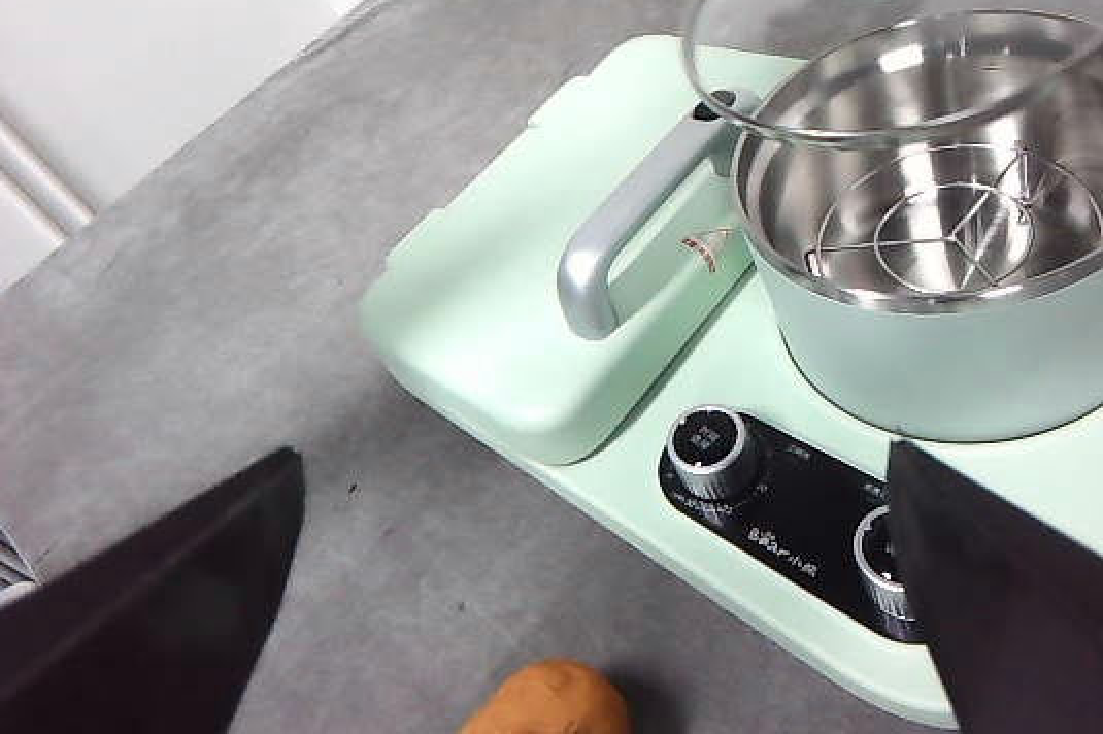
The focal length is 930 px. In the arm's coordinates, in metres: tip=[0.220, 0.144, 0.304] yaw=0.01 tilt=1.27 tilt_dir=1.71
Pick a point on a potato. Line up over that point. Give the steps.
Potato: at (541, 708)
Spot straight below the gripper: below the picture
Error right in the picture ≈ -0.110 m
Error up in the picture ≈ 0.084 m
Picture right, in the arm's axes = (cos(yaw), sin(yaw)) = (cos(0.01), sin(0.01)) = (1.000, 0.010)
Picture up, in the arm's axes = (-sin(yaw), cos(yaw)) = (-0.010, 1.000)
Move = error right * picture right + error up * picture up = -0.110 * (1.000, 0.010) + 0.084 * (-0.010, 1.000) = (-0.111, 0.083) m
New position = tip + move = (0.220, 0.144) + (-0.111, 0.083) = (0.109, 0.227) m
Distance to move = sqrt((-0.111)^2 + 0.083^2) = 0.139 m
Lined up before the move (within 0.02 m)? 0.139 >= 0.02, so no
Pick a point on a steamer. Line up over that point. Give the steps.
Steamer: at (974, 267)
Spot straight below the gripper: below the picture
Error right in the picture ≈ 0.089 m
Error up in the picture ≈ 0.203 m
Picture right, in the arm's axes = (cos(yaw), sin(yaw)) = (cos(0.01), sin(0.01)) = (1.000, 0.010)
Picture up, in the arm's axes = (-sin(yaw), cos(yaw)) = (-0.010, 1.000)
Move = error right * picture right + error up * picture up = 0.089 * (1.000, 0.010) + 0.203 * (-0.010, 1.000) = (0.087, 0.204) m
New position = tip + move = (0.220, 0.144) + (0.087, 0.204) = (0.307, 0.348) m
Distance to move = sqrt(0.087^2 + 0.204^2) = 0.222 m
Lined up before the move (within 0.02 m)? 0.222 >= 0.02, so no
